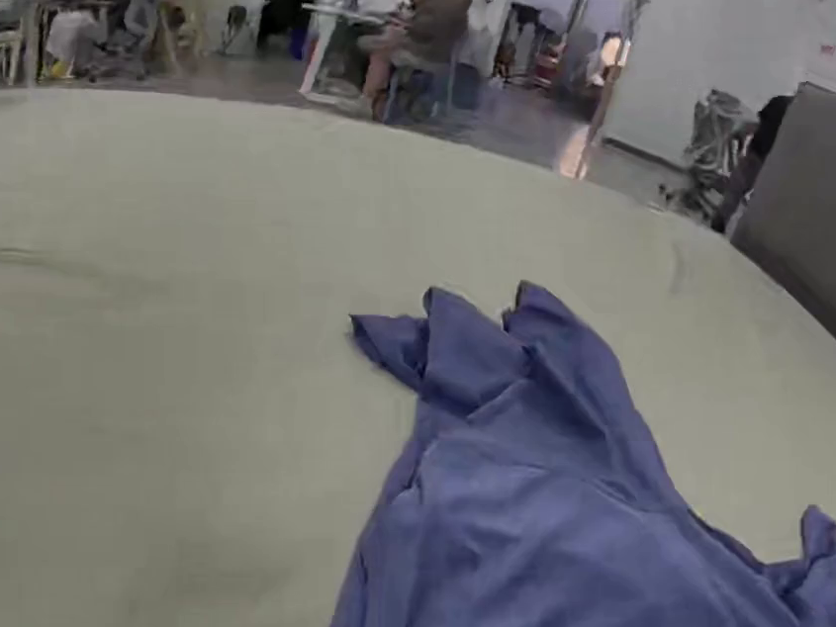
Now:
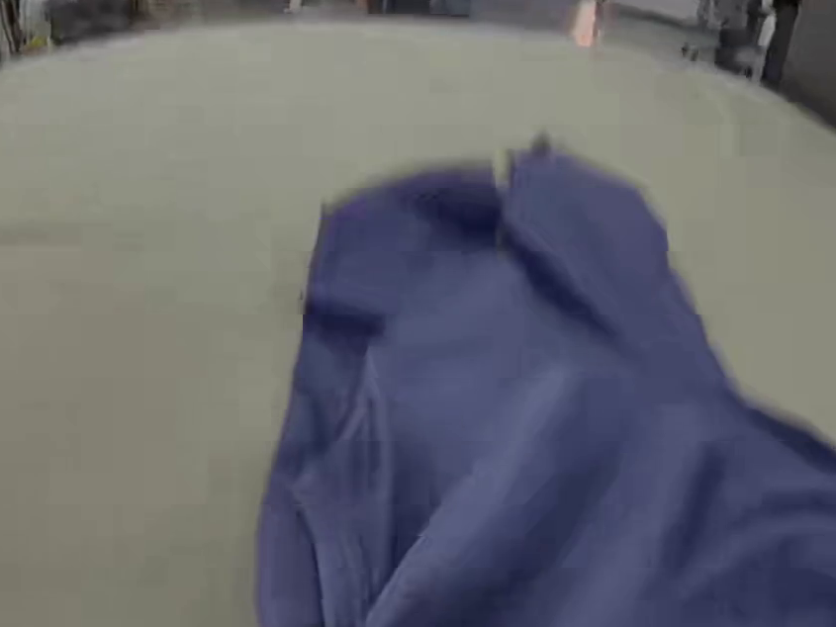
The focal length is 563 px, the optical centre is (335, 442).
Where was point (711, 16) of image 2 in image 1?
[693, 159]
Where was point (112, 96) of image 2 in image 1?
[129, 148]
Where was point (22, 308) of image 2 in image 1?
[29, 324]
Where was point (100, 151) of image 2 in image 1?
[113, 199]
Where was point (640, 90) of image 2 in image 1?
[603, 224]
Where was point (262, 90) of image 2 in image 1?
[265, 173]
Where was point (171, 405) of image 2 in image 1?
[151, 431]
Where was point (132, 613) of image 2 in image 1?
[97, 589]
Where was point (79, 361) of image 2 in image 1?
[76, 380]
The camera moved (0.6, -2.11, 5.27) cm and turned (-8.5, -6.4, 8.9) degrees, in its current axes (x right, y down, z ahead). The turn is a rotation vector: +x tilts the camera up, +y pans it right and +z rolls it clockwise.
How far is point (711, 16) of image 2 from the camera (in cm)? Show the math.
Same point in image 1: (693, 159)
Lens distortion: too large to triangulate
Depth ~ 306.5 cm
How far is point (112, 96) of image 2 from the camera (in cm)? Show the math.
Same point in image 1: (129, 148)
Lens distortion: too large to triangulate
Depth ~ 60.8 cm
